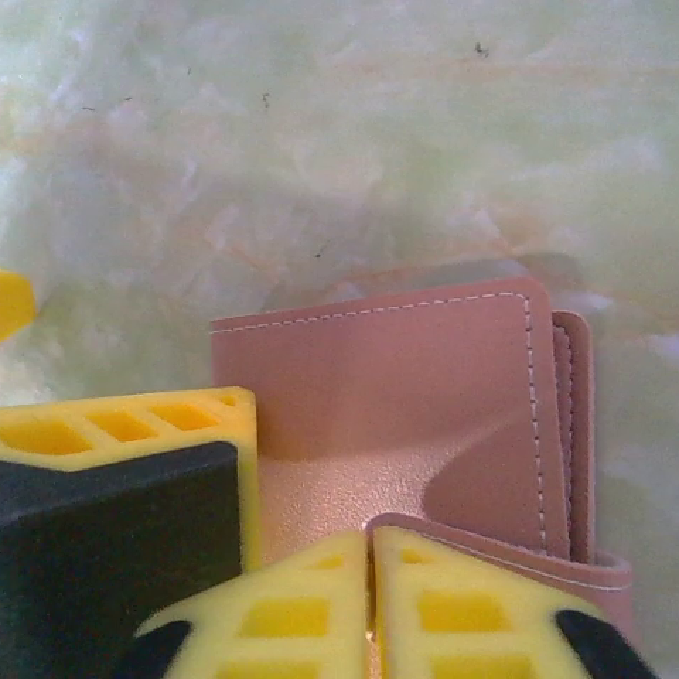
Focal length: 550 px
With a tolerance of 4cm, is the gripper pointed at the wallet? Yes
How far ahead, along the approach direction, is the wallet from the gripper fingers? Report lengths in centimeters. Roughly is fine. Roughly 2cm
